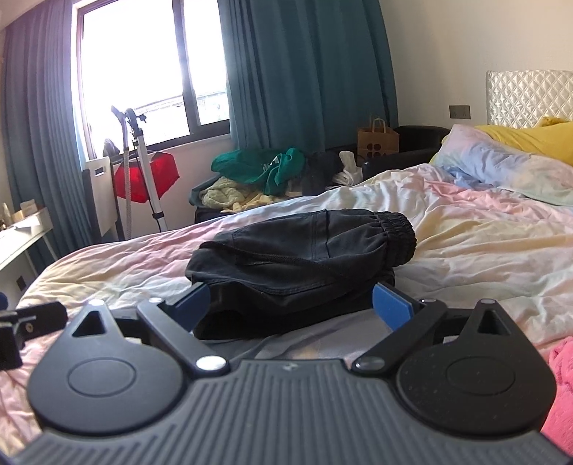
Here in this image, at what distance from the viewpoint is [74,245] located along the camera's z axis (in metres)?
1.615

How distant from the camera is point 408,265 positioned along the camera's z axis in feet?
1.515

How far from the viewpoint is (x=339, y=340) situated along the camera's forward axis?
320 mm

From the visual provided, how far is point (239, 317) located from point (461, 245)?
443 millimetres

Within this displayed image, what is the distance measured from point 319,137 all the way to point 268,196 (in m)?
0.695

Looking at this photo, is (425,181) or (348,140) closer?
(425,181)

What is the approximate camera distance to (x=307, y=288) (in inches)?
14.32

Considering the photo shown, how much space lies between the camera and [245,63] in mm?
1592

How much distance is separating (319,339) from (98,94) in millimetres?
2310

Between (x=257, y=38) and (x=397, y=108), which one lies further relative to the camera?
(x=397, y=108)

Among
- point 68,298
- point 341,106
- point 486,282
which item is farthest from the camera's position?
point 341,106

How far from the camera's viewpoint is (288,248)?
1.530 feet

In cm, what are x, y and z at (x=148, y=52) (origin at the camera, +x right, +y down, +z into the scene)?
(-109.0, -138.3, 155.5)

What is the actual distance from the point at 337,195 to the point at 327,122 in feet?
4.392

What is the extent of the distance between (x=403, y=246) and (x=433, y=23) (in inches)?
71.79

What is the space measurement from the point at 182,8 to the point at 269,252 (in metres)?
2.200

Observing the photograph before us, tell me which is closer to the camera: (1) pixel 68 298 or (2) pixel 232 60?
(1) pixel 68 298

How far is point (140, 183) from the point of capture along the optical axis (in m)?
1.363

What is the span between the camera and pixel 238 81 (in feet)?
5.340

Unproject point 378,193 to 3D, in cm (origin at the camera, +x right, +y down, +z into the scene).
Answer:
(28.0, -11.8, 78.8)

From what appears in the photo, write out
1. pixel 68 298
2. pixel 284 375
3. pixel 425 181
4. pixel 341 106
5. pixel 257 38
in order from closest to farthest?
pixel 284 375 → pixel 68 298 → pixel 425 181 → pixel 257 38 → pixel 341 106

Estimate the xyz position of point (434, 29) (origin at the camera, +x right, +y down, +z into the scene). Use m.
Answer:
(0.984, -1.353, 1.220)

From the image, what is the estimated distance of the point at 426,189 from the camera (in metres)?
0.765
